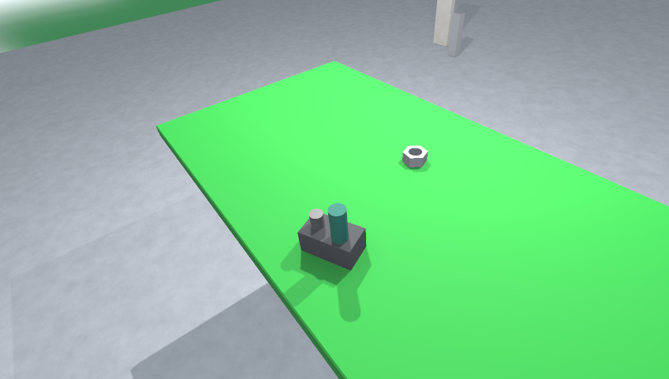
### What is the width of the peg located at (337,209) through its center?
24 mm

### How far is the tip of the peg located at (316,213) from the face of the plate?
22 mm

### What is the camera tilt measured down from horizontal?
40 degrees

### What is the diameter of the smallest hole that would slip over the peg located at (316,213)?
20 mm

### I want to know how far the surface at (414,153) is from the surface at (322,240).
280 mm

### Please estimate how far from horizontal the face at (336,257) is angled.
90 degrees

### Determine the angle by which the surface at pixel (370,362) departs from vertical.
90 degrees

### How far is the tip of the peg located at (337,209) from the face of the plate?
52 mm

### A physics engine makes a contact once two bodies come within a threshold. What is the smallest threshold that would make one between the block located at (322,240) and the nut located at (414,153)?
199 mm

